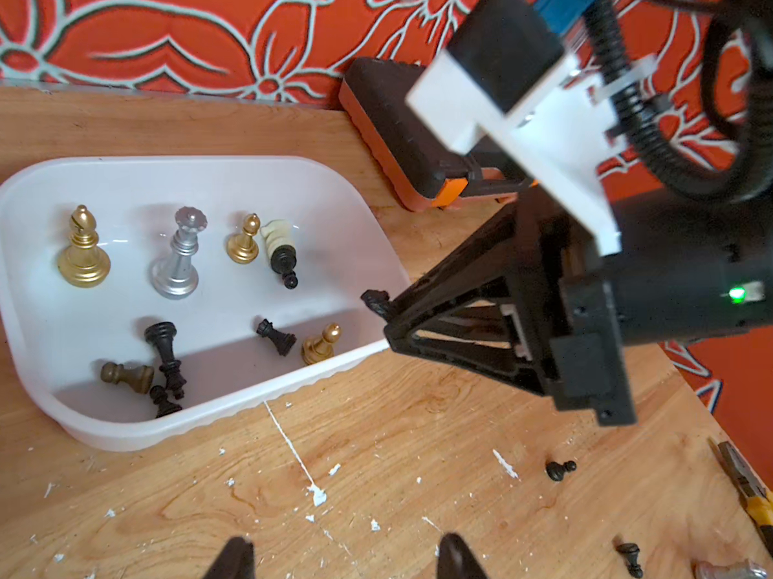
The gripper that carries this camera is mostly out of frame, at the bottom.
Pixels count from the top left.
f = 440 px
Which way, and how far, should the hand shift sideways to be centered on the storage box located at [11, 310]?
left by 15.2 cm

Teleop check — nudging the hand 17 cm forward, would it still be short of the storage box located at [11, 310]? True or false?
false

